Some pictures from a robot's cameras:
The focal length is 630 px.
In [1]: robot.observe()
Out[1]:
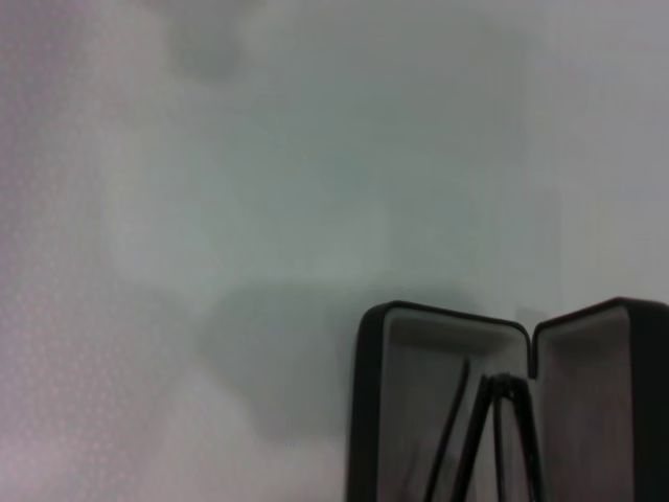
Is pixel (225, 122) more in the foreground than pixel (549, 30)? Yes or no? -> Yes.
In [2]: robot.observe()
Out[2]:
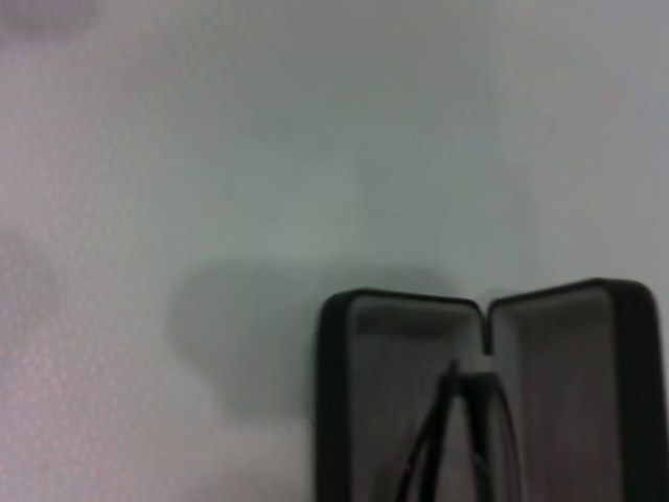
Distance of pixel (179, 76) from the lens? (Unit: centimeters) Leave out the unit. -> 20.6
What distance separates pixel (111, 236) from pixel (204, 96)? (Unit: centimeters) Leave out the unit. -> 5.6
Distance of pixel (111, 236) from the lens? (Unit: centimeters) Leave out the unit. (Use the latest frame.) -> 18.7
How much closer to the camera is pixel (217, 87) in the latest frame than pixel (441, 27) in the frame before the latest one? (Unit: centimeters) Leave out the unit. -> 6.9
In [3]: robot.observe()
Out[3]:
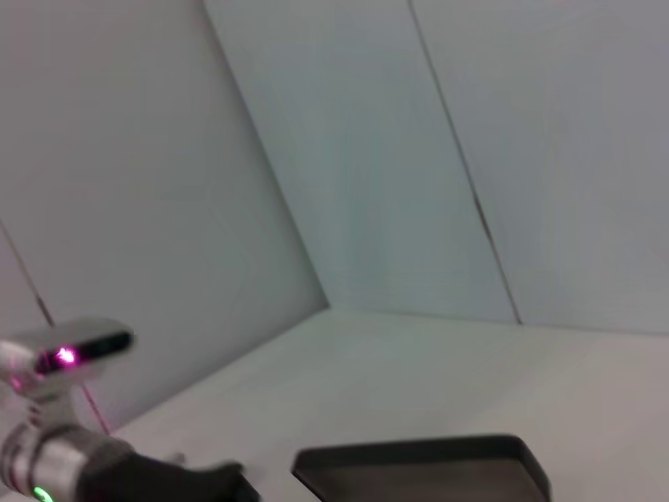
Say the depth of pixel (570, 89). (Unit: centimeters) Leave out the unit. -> 53.3
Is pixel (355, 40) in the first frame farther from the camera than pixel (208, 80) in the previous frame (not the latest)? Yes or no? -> Yes.
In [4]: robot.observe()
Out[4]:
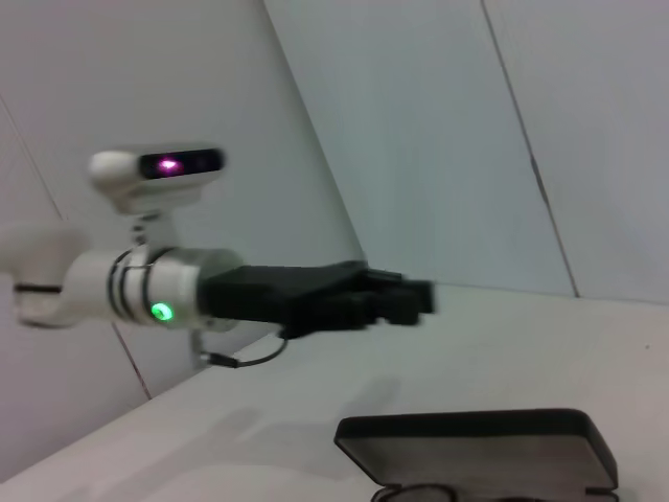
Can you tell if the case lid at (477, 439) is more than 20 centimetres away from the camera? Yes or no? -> Yes.
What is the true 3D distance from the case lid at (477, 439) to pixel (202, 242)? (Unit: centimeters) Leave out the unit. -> 65.6
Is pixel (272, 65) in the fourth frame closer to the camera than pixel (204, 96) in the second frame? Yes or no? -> No.
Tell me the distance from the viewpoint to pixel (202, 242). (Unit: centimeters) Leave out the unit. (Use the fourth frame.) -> 93.2
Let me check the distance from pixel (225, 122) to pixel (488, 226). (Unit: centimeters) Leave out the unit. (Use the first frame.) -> 12.0
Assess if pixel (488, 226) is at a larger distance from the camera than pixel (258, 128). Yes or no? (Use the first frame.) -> Yes.
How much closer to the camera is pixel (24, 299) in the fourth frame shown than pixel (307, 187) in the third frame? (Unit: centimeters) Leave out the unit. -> 47.8
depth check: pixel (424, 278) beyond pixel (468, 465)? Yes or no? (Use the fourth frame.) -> Yes.
